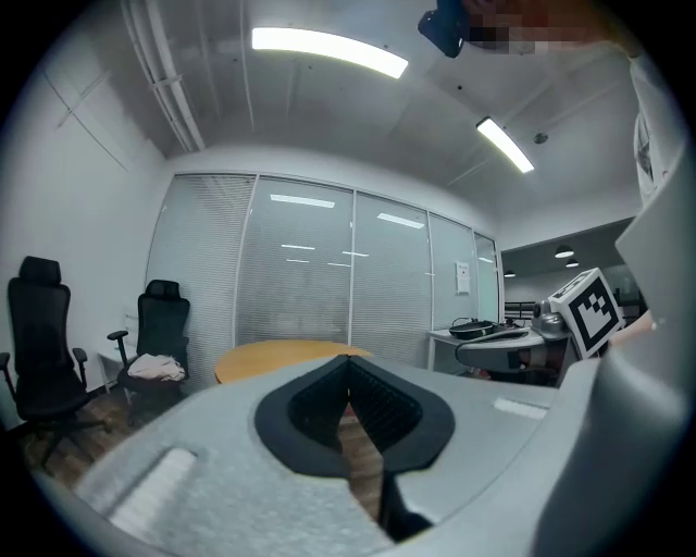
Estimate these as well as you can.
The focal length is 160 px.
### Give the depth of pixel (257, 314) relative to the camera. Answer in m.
1.359

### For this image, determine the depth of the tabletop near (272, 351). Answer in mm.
1003

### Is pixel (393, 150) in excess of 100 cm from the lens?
yep

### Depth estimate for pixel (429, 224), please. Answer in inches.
83.0

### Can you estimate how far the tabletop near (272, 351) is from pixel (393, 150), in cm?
292.8

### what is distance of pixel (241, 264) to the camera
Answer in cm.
136.4

